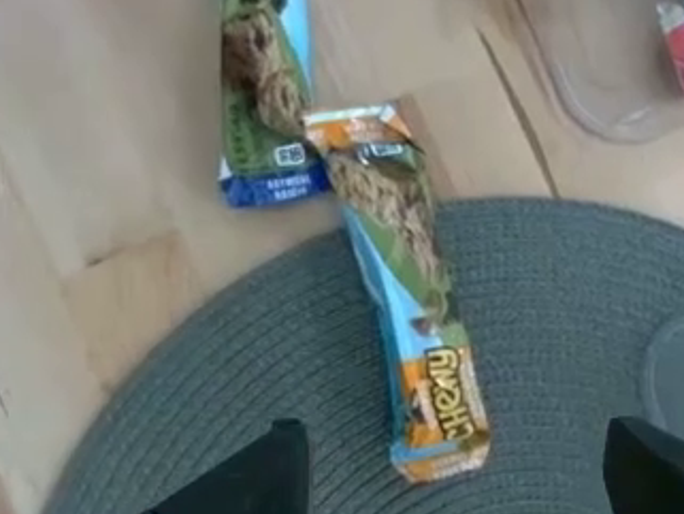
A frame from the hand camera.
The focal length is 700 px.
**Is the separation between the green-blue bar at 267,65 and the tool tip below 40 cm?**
Yep

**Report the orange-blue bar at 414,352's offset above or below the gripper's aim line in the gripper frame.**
3.1 cm down

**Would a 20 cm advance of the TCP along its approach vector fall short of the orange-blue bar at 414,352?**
Nope

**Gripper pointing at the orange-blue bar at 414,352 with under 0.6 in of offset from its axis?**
Nope

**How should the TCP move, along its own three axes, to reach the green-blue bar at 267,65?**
5.9 cm left / 6.1 cm up / 15.7 cm forward

